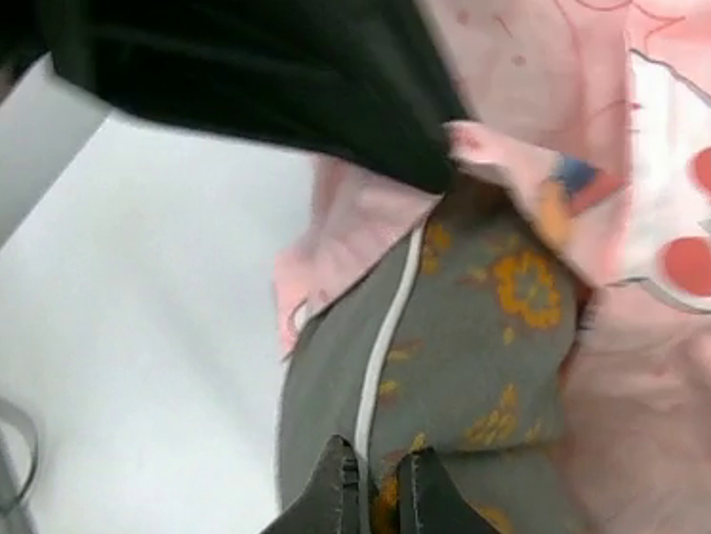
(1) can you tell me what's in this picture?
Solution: a close-up of a gripper at some grey floral cloth and pink patterned fabric, with a white surface on the left and a dark blurry shape at the top.
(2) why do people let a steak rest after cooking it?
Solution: resting helps the meat hold onto its juices when you cut it.
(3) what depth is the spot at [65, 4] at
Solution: 14.2 centimetres.
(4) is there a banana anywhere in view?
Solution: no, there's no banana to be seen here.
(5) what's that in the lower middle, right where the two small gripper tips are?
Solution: grey fabric with orange-yellow flowers
